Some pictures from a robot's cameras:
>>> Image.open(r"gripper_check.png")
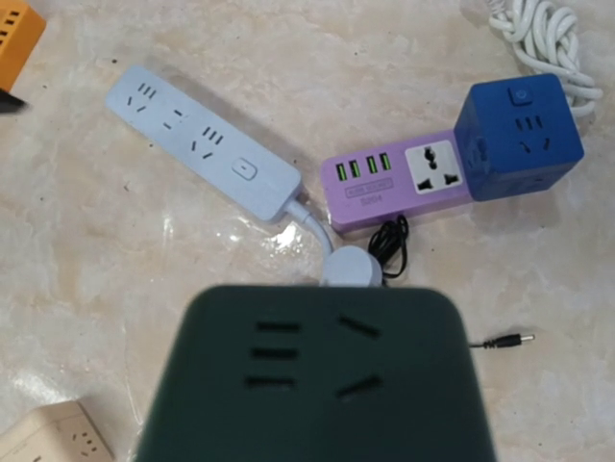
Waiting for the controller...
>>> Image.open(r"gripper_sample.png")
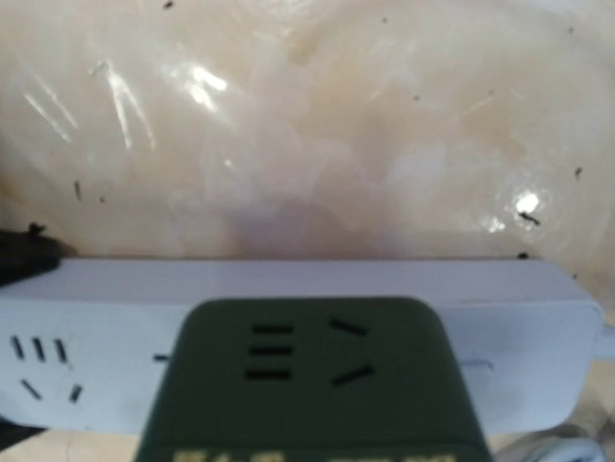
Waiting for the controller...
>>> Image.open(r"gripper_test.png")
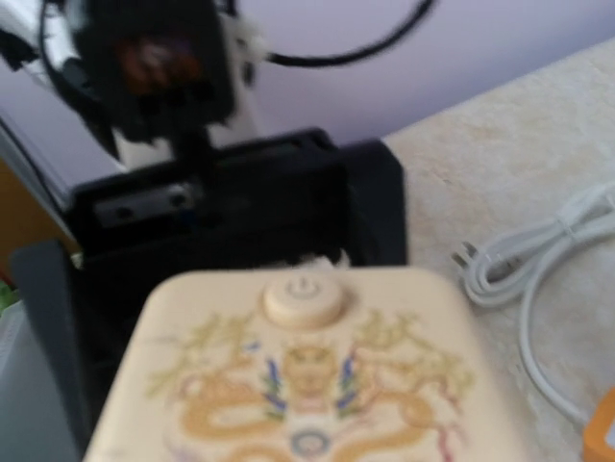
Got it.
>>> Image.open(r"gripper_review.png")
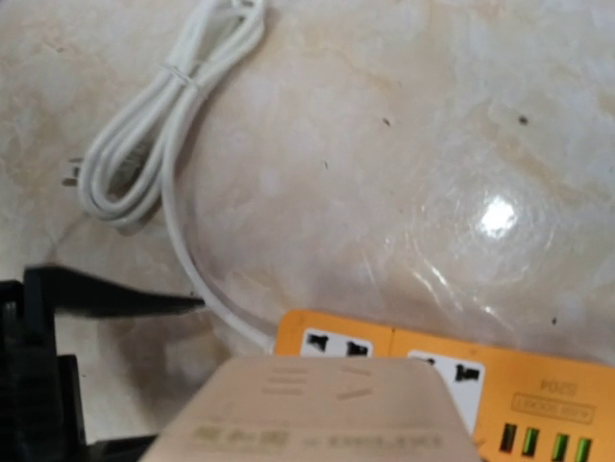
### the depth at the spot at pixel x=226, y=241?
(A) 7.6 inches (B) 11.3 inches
B

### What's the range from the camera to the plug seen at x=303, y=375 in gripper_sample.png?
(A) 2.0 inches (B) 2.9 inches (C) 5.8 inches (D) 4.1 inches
B

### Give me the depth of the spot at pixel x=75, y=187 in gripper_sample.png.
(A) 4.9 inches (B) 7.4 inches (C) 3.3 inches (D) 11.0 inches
A

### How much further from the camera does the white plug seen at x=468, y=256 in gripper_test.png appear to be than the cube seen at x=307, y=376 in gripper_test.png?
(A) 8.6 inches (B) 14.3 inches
B

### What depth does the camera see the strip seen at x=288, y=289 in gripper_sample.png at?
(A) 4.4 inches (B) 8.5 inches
A

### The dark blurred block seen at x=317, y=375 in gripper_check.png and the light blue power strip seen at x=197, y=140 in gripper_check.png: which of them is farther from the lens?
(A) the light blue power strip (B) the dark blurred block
A

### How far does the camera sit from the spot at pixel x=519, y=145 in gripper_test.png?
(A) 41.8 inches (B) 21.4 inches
B

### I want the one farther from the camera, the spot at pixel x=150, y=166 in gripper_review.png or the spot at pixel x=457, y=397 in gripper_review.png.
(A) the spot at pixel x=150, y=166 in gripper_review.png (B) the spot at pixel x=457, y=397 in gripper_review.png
A

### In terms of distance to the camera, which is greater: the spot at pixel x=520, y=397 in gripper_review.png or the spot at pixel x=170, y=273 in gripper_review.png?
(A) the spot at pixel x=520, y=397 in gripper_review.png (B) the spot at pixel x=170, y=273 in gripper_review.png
B

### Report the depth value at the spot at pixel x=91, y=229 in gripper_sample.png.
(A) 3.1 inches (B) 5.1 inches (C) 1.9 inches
B

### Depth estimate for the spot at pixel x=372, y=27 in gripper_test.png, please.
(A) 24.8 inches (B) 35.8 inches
A

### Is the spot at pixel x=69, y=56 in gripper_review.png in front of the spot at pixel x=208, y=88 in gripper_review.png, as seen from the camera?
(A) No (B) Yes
A

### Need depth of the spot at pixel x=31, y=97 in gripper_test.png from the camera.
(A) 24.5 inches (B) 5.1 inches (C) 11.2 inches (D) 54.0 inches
A

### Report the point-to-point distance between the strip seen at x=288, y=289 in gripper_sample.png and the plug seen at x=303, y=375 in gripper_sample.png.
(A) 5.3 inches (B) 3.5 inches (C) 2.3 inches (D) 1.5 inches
D

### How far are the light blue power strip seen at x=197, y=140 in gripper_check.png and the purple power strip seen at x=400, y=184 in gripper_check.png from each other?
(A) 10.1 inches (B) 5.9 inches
B

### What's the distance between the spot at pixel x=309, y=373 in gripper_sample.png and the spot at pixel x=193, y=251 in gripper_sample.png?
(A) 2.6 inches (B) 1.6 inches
A

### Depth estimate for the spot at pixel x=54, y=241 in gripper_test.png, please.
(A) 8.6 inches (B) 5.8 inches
B

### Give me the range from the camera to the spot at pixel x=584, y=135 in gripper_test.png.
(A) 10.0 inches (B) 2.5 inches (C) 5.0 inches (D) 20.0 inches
D

